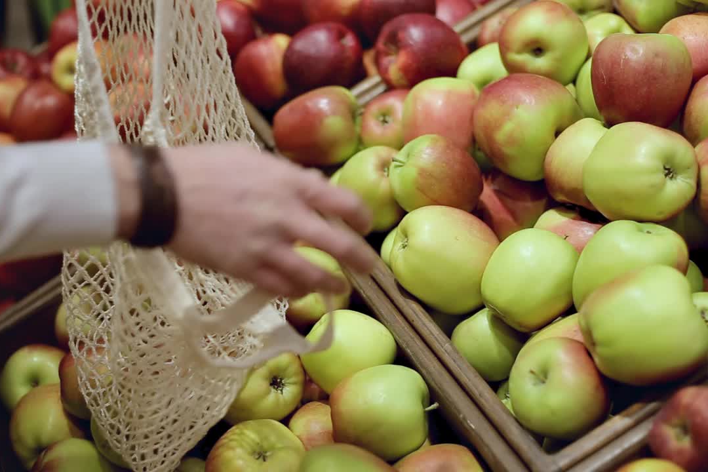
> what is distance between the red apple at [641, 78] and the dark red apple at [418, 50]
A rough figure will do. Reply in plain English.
I get 24 cm.
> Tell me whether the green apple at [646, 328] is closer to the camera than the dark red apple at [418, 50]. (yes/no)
Yes
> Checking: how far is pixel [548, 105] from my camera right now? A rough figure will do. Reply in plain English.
The camera is 83 cm from pixel [548, 105].
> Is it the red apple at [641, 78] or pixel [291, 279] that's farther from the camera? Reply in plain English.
The red apple at [641, 78] lies farther out.
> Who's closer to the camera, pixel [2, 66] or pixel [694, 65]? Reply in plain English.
It looks like pixel [694, 65] is nearer.
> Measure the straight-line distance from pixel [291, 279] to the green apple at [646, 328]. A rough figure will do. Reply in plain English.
~23 cm
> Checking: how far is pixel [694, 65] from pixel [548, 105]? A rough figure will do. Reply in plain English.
approx 11 cm
